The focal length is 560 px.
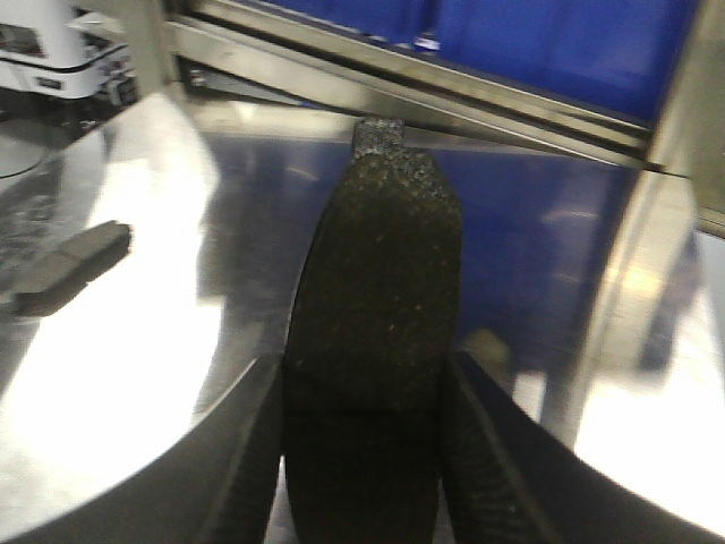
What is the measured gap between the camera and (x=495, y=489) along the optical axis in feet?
0.250

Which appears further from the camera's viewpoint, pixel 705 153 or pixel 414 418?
pixel 705 153

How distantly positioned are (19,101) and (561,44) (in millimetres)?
2235

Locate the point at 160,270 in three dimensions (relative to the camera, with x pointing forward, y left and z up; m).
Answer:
(0.444, 0.159, -0.012)

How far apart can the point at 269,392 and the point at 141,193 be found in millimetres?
473

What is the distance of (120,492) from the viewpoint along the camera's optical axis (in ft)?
0.223

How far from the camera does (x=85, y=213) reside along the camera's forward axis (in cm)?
49.8

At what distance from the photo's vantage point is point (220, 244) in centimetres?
47.1

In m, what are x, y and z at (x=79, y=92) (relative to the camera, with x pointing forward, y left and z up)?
(1.986, 0.993, 0.574)

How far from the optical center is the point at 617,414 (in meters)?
0.353

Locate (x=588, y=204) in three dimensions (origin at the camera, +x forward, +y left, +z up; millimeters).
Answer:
(531, -214, 48)

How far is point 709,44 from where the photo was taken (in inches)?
19.77

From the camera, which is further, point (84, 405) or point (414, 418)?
point (84, 405)

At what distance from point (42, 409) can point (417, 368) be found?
0.314 meters

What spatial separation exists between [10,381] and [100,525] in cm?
35.7

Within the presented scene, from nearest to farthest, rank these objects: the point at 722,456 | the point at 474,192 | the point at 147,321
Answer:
the point at 722,456
the point at 147,321
the point at 474,192

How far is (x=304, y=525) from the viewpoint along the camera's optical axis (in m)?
0.119

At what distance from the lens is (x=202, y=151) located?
1.929 feet

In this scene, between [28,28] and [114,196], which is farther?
[28,28]

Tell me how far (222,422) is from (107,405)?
0.297 meters

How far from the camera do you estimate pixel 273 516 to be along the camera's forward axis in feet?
0.961

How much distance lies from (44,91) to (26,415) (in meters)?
2.028

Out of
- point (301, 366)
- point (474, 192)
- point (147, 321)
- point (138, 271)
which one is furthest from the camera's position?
point (474, 192)
